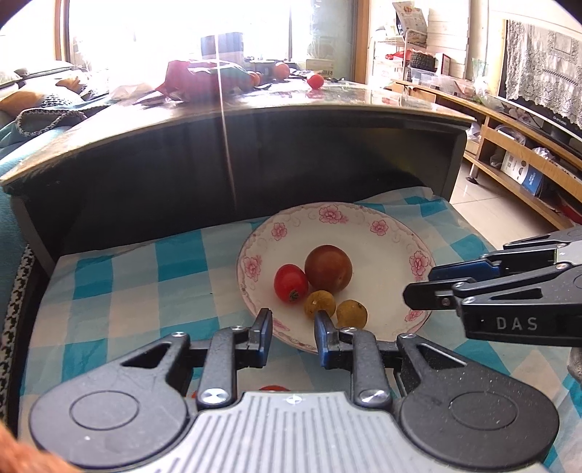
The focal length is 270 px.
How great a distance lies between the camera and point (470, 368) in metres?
0.061

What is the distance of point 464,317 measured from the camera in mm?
101

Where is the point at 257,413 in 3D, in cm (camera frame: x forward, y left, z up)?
(5.1, 0.8, -3.5)

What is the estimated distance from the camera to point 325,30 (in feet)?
6.417

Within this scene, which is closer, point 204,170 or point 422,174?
point 204,170

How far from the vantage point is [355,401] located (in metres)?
0.058

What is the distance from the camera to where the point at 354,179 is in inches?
12.76

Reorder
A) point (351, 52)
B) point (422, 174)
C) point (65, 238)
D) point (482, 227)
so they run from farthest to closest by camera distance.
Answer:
1. point (351, 52)
2. point (482, 227)
3. point (422, 174)
4. point (65, 238)

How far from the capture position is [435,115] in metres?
0.277

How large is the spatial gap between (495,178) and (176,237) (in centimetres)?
122.4

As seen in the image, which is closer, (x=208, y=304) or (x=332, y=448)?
(x=332, y=448)

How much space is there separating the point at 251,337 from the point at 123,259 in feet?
0.746

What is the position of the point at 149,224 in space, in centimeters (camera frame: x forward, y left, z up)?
(27.0, 15.9, 3.1)

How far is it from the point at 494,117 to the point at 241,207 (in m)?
1.218

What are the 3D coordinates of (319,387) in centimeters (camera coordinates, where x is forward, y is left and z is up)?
(18.1, -1.9, -9.9)

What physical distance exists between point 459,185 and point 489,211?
0.218 m

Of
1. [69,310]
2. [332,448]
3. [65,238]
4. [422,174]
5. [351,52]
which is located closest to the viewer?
[332,448]

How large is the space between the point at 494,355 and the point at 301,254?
0.702 feet

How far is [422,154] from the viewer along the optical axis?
13.06 inches

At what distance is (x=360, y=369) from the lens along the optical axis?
7.4 cm

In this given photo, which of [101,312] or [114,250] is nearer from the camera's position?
[101,312]

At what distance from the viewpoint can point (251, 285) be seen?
0.729 feet

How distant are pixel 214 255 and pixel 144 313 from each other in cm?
9.4
